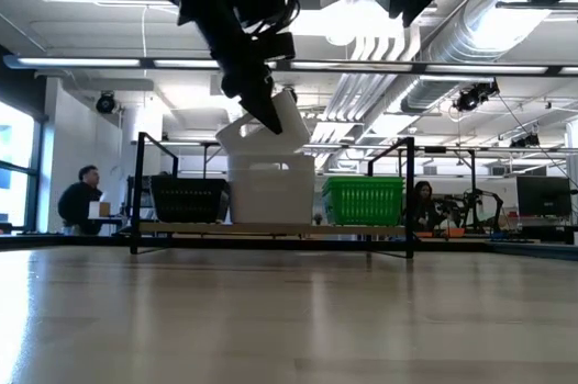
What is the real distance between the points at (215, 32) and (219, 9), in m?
0.030
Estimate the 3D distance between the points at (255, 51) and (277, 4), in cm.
9.8
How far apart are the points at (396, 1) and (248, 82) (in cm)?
20.2
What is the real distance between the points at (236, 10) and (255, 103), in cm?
13.8
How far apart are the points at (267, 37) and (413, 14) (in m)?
0.189
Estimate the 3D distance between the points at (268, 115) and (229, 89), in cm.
10.0
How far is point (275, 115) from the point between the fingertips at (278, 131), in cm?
2.6
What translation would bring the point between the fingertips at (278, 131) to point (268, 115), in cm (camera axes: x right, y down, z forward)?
-1.5, -2.0, -1.7
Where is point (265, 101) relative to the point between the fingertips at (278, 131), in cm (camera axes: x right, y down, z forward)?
-2.0, -3.9, -2.4
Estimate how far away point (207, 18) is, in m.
0.490
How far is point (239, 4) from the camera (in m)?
0.510
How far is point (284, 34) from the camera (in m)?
0.494
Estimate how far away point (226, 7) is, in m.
0.496
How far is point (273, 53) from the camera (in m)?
0.501
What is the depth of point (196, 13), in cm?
49.4
